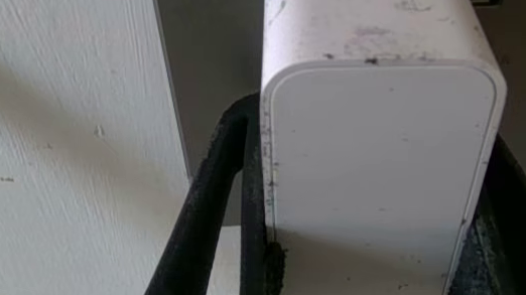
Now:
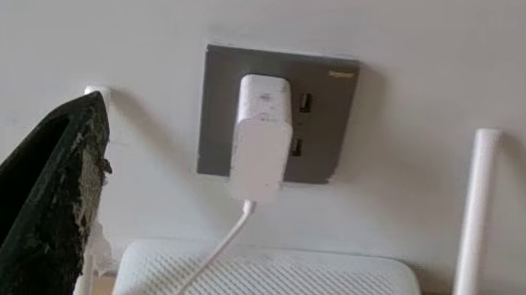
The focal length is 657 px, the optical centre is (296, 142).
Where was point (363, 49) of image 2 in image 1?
out of view
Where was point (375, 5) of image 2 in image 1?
out of view
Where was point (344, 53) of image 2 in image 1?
out of view
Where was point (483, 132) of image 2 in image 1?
out of view
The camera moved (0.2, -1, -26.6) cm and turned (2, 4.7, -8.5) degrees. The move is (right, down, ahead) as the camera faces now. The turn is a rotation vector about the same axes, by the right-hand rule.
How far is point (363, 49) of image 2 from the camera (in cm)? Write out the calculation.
In image 1: out of view, so can't triangulate
Estimated depth ≈ 35.2 cm
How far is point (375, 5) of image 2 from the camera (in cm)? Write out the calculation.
In image 1: out of view, so can't triangulate
Estimated depth ≈ 33.7 cm
